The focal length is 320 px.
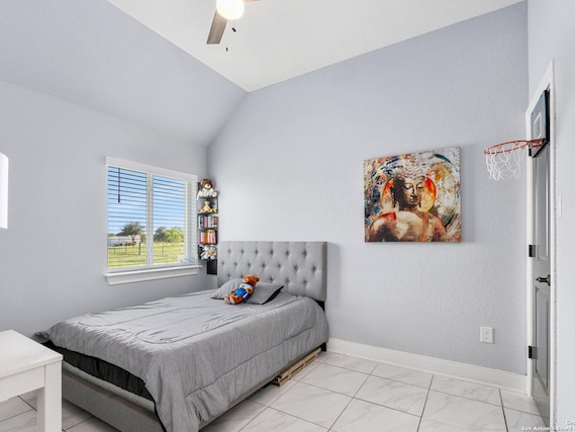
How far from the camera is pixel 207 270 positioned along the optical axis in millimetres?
4304

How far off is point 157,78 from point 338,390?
3.29m

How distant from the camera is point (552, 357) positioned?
5.74 feet

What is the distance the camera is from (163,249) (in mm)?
3842

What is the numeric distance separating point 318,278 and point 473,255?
1400 mm

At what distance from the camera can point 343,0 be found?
8.13 ft

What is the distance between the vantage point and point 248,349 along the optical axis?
7.37ft

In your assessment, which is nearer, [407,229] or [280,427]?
[280,427]

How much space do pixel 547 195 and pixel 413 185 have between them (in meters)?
1.01

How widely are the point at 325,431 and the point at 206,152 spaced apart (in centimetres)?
352

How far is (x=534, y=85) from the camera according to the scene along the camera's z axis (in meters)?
2.26

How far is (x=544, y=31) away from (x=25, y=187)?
12.7ft

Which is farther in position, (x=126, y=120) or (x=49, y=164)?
(x=126, y=120)

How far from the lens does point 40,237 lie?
2.68m

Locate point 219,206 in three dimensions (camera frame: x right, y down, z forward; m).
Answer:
(-0.89, -0.12, 4.19)

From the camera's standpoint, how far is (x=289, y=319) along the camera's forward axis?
275 cm

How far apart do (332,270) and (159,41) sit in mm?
2732

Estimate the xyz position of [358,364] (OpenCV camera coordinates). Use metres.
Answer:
(0.65, 1.37, 2.94)

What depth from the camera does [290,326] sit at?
2.73 metres

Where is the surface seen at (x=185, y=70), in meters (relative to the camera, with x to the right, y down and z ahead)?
(-1.05, -1.50, 3.26)

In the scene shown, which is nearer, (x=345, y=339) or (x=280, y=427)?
(x=280, y=427)

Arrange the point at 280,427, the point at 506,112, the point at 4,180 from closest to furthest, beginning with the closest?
the point at 4,180 → the point at 280,427 → the point at 506,112

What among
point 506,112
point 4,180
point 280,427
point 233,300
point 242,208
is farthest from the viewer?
point 242,208
